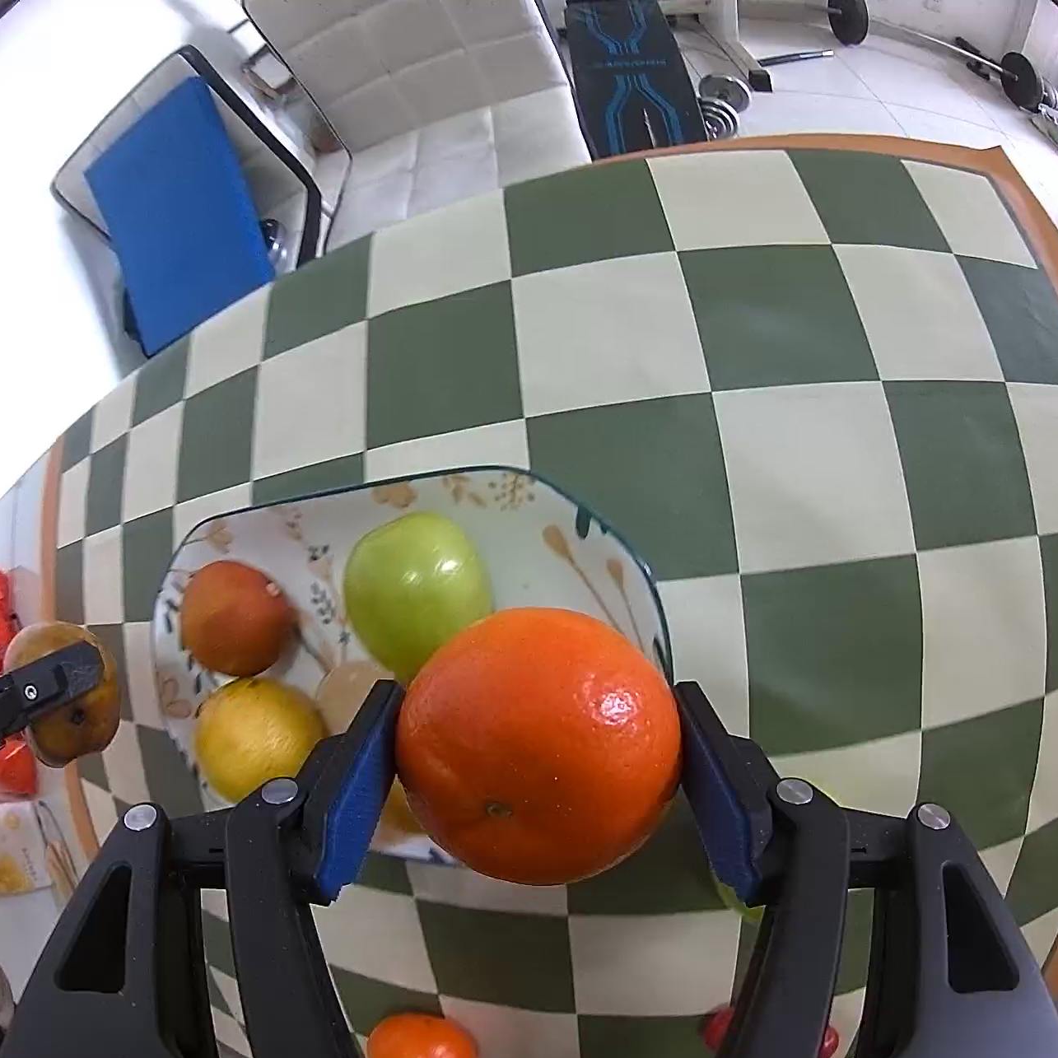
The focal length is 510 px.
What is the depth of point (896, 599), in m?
0.17
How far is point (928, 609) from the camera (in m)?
0.16
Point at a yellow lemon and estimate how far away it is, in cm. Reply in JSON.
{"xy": [254, 736], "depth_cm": 16.3}
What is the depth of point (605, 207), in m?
0.20
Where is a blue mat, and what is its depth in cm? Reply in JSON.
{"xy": [175, 207], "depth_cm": 49.4}
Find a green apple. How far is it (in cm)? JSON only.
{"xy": [415, 600], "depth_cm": 15.8}
